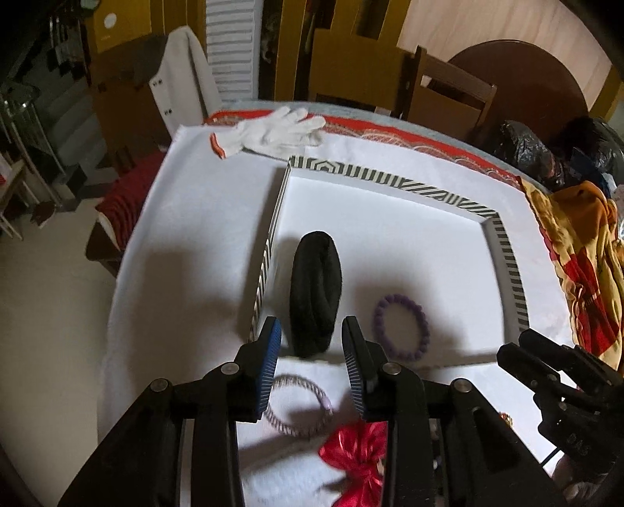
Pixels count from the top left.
**With the white cloth at (185, 92) as the destination, does the black cloth at (317, 275) travel closer to the camera or farther from the camera?**
farther

**Vertical direction only, in the image: which way is the black cloth at (317, 275) from the white cloth at (185, 92), up or down?**
down

**Would the white cloth at (185, 92) have to shift to the right or to the left to be centred horizontally in the shot?**
right

**in the image, relative to the white cloth at (185, 92), is the black cloth at (317, 275) left or right?**
right

